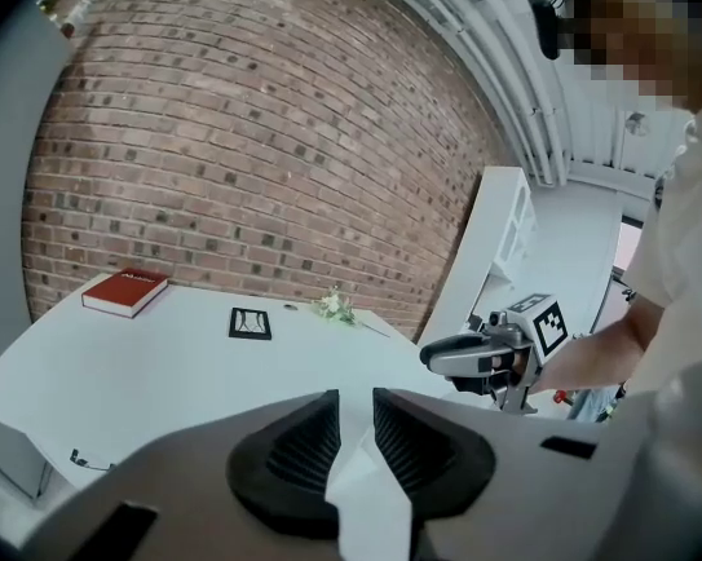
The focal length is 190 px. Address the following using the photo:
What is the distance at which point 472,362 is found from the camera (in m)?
0.196

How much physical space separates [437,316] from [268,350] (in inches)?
44.73

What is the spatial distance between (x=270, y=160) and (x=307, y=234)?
0.306 meters

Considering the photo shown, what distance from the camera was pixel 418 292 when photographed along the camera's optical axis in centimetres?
124.2

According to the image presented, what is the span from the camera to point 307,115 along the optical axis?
600mm

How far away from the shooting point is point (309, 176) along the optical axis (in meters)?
0.691

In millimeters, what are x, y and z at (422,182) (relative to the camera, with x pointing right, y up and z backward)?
(381, 530, -963)

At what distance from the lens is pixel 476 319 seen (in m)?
1.381

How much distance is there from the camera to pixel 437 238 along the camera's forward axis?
3.825ft

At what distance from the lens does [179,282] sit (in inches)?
22.38

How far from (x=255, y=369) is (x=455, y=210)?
1373 mm

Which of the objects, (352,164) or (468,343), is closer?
(468,343)

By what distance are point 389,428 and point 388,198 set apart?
95.2 centimetres

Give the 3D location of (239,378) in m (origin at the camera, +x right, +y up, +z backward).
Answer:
(-0.227, -0.197, -0.340)

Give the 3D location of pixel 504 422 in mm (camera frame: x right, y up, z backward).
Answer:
(55, -50, -49)

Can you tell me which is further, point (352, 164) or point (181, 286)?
point (352, 164)

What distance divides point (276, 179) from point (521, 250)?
1.862 meters

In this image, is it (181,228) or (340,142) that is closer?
(181,228)

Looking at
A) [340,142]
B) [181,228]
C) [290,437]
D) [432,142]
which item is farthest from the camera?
[432,142]

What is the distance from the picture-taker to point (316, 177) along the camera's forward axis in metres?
0.704

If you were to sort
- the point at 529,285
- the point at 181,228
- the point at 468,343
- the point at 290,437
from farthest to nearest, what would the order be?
the point at 529,285 > the point at 181,228 > the point at 468,343 > the point at 290,437

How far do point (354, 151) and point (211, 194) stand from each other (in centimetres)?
57.3

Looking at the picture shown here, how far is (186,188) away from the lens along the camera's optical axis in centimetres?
49.8
